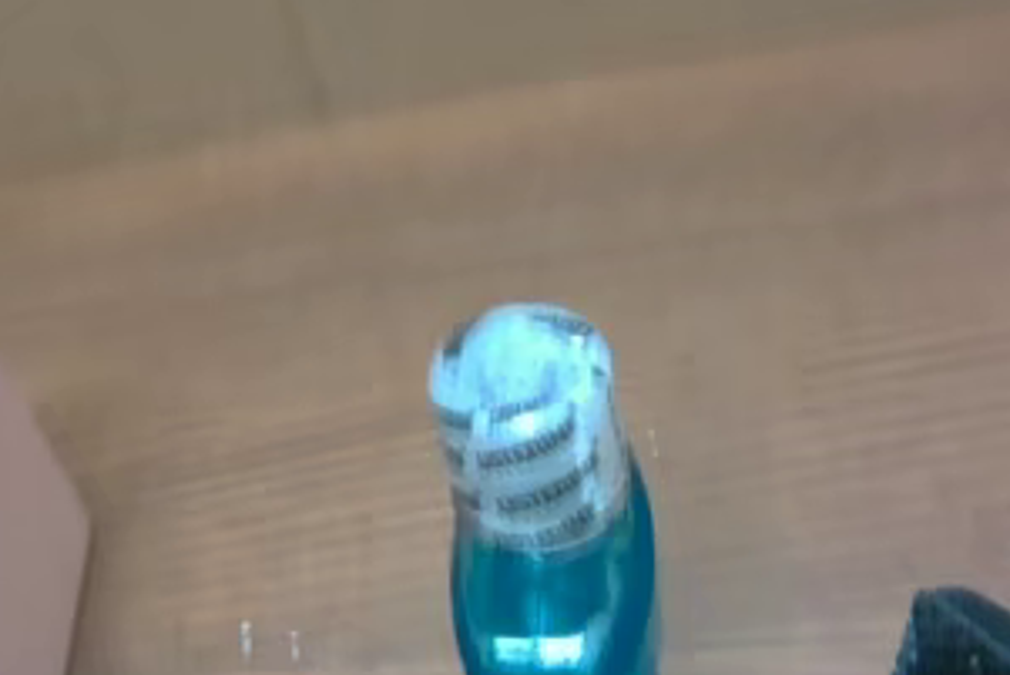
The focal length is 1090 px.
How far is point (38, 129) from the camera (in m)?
0.653
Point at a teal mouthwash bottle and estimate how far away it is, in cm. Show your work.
Pixel: (555, 525)
Edge pixels: (454, 597), (651, 575)
Size in the image = sqrt((651 - 454)^2 + (597 - 575)^2) = 198 px
True size ≈ 3.5 cm
Distance from the camera = focal length * true size / size in the image = 1090 * 3.5 / 198 = 19.3 cm
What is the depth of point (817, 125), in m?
0.524
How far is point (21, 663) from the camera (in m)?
0.340
